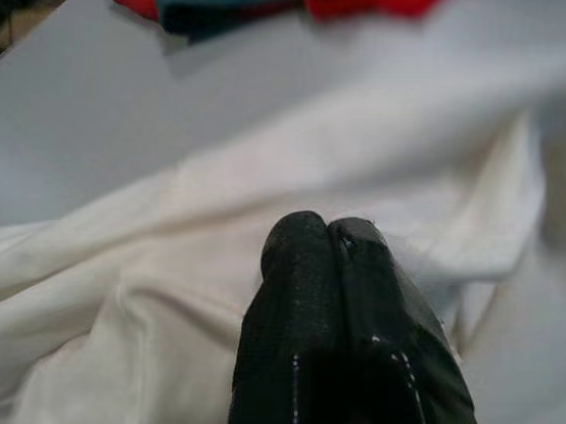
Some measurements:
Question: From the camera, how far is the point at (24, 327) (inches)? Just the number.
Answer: 5.4

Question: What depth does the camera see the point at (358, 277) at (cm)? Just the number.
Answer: 6.7

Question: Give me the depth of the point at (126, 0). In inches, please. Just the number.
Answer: 16.2

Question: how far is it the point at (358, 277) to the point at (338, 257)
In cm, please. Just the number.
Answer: 0.9

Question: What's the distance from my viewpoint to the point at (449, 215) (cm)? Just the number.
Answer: 10.8

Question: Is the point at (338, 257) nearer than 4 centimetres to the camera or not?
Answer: no

